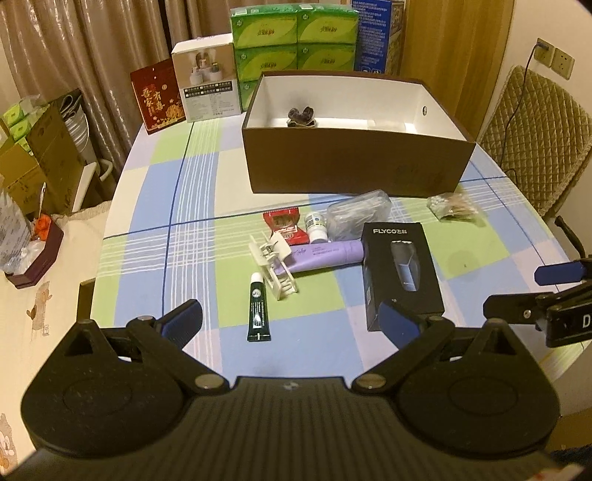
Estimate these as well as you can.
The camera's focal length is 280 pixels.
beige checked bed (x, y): No beige checked bed in this image
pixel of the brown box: column 355, row 167
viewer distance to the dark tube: 11.9 inches
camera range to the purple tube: 13.0 inches
